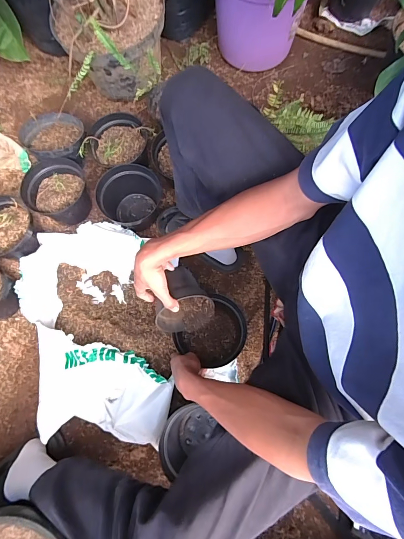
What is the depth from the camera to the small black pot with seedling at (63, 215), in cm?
89.4
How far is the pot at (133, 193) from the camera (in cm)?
89.1
